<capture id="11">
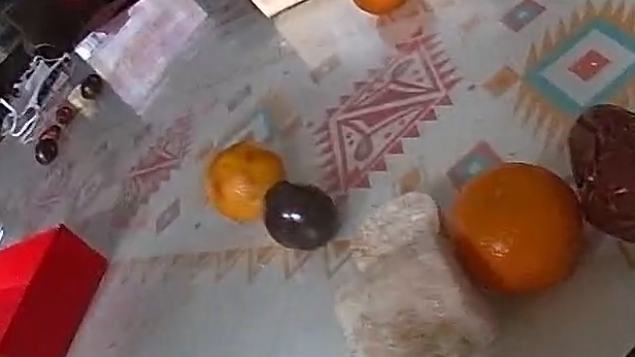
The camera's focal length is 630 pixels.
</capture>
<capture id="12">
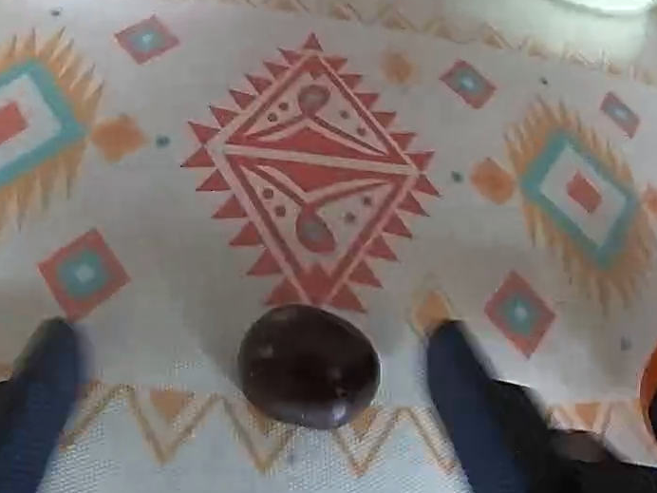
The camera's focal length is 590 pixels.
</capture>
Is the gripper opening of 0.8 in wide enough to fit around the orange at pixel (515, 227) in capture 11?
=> no
